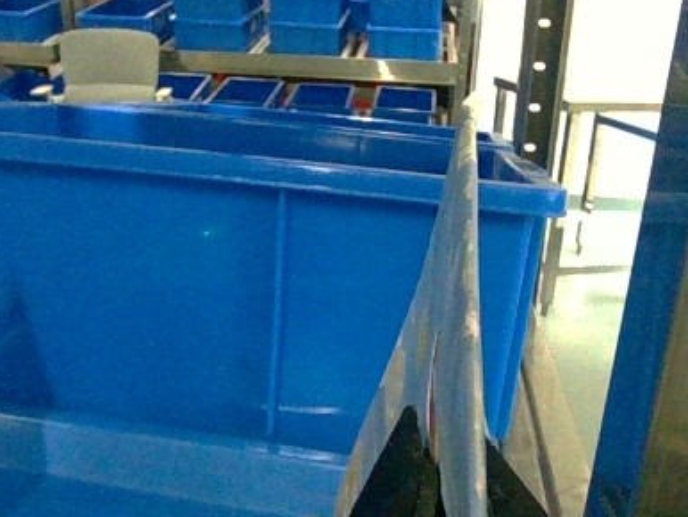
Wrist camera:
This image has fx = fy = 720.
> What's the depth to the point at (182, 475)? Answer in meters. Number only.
0.398
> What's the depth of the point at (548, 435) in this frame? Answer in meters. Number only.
0.474
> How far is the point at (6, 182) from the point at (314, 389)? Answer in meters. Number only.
0.205
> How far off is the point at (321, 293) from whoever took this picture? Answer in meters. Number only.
0.388
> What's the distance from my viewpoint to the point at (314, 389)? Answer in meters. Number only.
0.403
